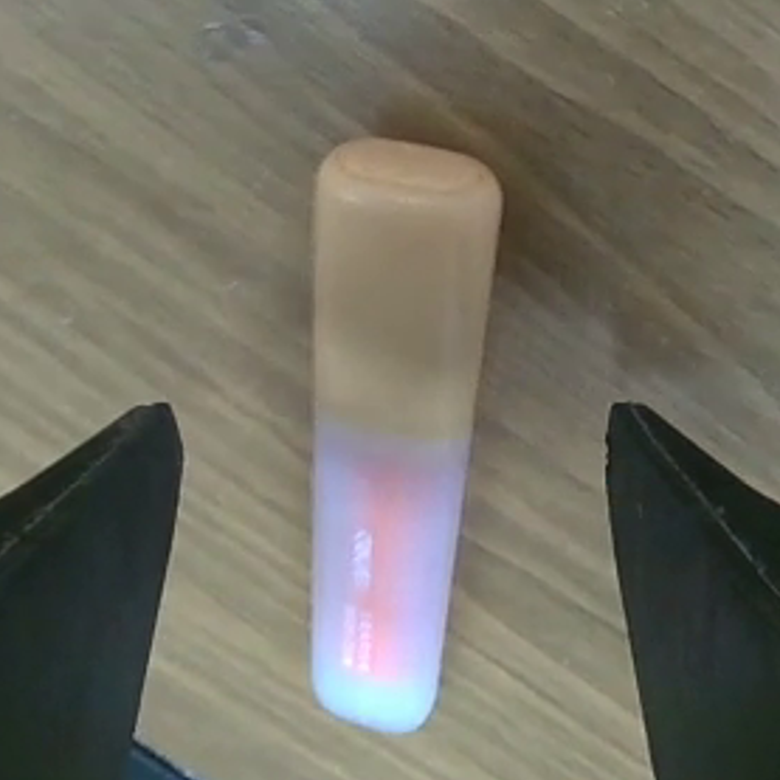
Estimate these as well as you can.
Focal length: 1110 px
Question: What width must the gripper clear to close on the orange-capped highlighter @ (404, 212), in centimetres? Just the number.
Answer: 2.3

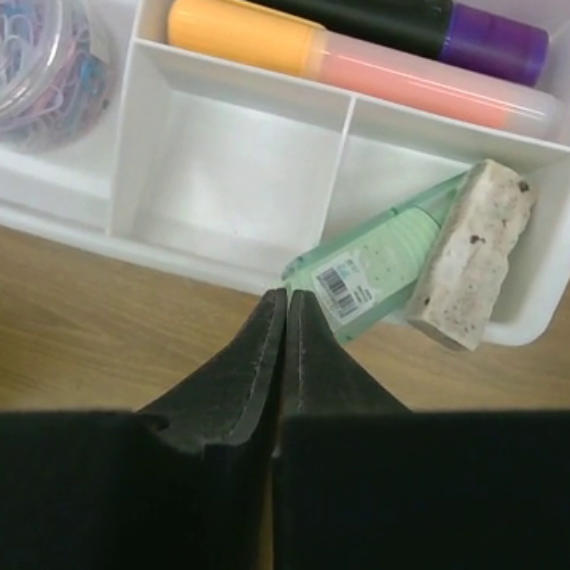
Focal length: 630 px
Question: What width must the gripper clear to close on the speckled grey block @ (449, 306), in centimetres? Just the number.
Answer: 2.1

